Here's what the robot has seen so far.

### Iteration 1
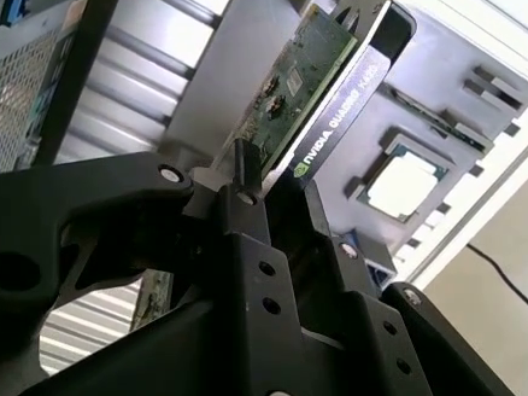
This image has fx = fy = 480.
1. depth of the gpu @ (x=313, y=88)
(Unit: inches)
~5.2in
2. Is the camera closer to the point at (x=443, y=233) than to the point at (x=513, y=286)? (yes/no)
yes
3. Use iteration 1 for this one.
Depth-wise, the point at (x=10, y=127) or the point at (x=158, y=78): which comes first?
the point at (x=10, y=127)

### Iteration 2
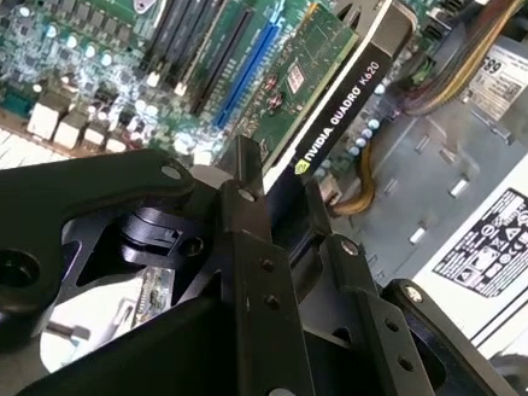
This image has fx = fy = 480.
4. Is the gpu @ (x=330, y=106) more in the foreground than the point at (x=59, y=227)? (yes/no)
no
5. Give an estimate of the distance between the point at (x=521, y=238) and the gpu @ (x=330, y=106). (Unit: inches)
~7.4in
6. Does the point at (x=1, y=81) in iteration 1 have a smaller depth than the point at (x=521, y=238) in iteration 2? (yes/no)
yes
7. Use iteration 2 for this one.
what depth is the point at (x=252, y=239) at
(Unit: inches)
~3.9in
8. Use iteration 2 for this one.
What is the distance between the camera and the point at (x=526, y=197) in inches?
~10.3in
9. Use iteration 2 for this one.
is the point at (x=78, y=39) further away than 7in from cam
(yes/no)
yes
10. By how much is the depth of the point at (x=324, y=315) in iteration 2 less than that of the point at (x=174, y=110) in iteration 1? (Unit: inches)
9.2in
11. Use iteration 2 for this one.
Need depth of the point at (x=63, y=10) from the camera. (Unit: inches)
~13.0in
